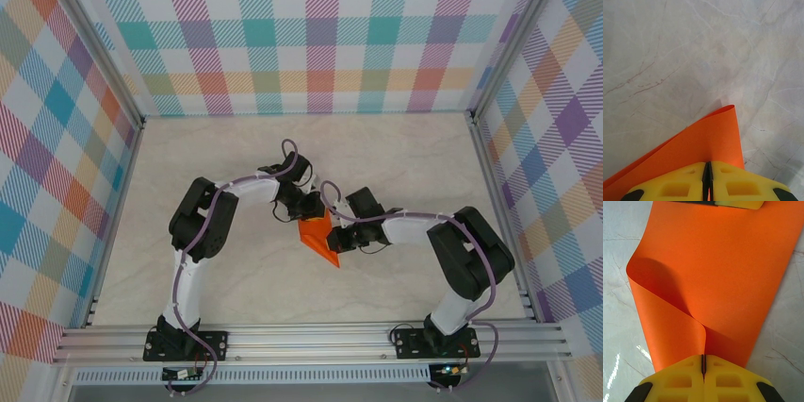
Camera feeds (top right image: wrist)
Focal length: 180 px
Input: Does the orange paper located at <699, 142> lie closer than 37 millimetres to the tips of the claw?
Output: yes
